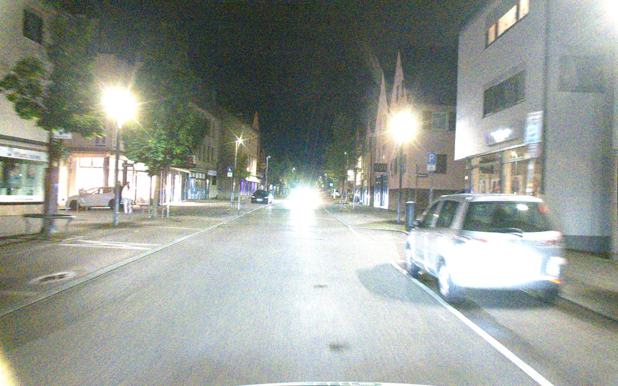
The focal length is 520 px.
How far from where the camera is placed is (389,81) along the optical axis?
1890 inches

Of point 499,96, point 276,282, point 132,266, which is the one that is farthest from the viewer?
point 499,96

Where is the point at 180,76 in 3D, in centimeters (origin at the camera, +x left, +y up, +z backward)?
(651, 525, -2532)

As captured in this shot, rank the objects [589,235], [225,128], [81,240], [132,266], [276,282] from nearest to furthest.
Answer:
[276,282], [132,266], [81,240], [589,235], [225,128]

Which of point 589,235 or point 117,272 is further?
point 589,235

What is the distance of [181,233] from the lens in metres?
18.1

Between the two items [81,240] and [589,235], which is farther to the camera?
[589,235]

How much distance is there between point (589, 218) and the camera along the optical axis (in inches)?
631

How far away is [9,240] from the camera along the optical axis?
13.3 meters

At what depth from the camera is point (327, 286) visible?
8.64 metres

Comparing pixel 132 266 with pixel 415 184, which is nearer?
pixel 132 266

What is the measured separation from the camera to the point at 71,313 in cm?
641

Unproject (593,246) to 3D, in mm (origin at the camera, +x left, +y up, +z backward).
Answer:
(-8620, -1662, -16022)

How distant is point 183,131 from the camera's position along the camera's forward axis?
77.9 ft

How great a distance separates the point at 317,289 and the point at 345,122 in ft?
112

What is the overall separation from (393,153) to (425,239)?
34773mm

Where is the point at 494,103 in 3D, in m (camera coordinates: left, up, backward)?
(-7.23, 3.29, -20.82)

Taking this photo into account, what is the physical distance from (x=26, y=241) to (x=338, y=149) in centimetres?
2904

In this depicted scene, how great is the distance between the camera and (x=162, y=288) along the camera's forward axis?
8122 mm

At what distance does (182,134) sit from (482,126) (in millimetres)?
13284

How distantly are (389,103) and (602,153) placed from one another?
30.5 metres

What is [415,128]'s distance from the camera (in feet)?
120

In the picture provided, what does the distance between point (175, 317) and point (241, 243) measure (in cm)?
915
